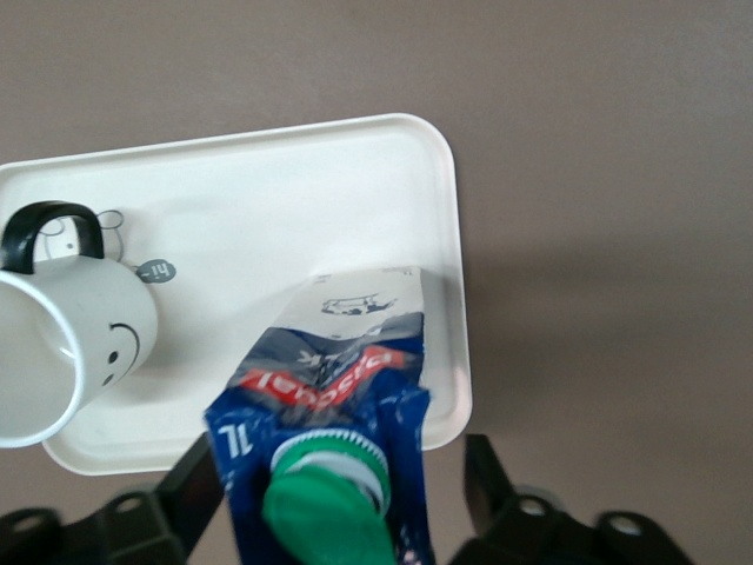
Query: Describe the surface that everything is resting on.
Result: It is a plain, smooth, brownish-grey surface.
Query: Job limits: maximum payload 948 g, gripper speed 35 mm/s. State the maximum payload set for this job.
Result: The maximum payload is 948 g.
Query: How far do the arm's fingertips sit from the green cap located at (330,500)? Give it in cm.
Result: My estimate: 6.1 centimetres.
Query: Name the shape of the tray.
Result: A rectangle with rounded corners
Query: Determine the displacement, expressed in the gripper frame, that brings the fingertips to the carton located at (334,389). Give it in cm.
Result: 0.2 centimetres to the left, 3.6 centimetres up and 3.7 centimetres back.
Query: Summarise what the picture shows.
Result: A blue and white carton with a green cap is between two black gripper fingers, above a white tray with a white smiley-face mug at its left.
